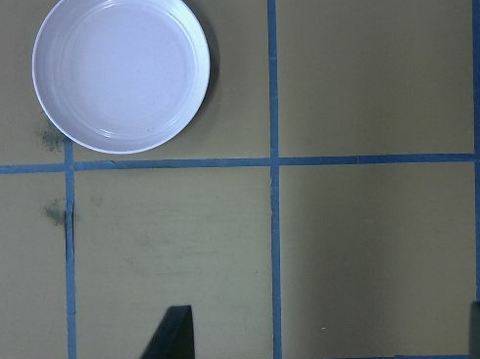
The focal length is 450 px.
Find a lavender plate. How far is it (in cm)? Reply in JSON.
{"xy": [121, 65], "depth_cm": 52.7}
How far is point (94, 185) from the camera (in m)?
0.529
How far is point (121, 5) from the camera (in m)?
0.523
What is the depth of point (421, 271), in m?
0.531
